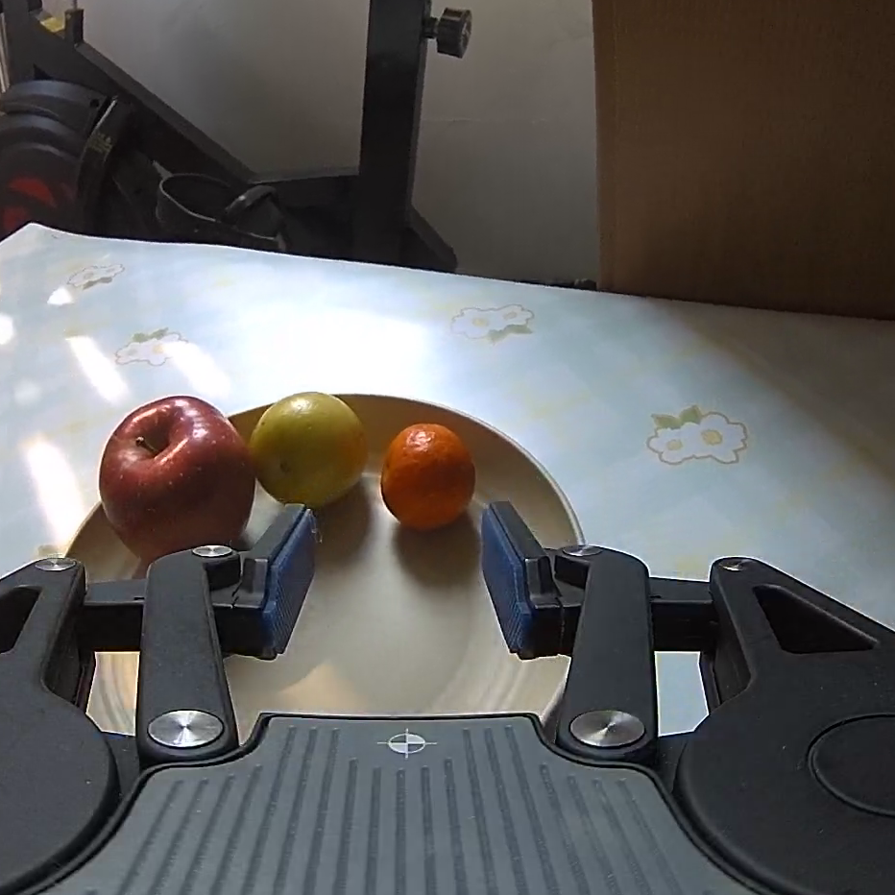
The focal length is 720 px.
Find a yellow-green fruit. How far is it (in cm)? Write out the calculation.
Position in the image: (309, 448)
Edges: (294, 396), (326, 505)
Size in the image = √((326 - 294)² + (505 - 396)²) = 114 px
Physical size ≈ 4.6 cm
Depth = focal length × physical size / size in the image = 720 × 4.6 / 114 = 29.1 cm
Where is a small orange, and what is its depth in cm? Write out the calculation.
Position in the image: (429, 477)
Edges: (427, 423), (427, 531)
Size in the image = 531 - 423 = 108 px
Physical size ≈ 4.1 cm
Depth = focal length × physical size / size in the image = 720 × 4.1 / 108 = 27.3 cm
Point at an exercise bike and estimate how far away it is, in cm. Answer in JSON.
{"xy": [395, 104], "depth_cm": 76.4}
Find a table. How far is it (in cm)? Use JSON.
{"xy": [816, 372], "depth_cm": 32.4}
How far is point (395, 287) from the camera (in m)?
0.444
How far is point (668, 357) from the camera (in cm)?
35.1
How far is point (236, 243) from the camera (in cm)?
69.6
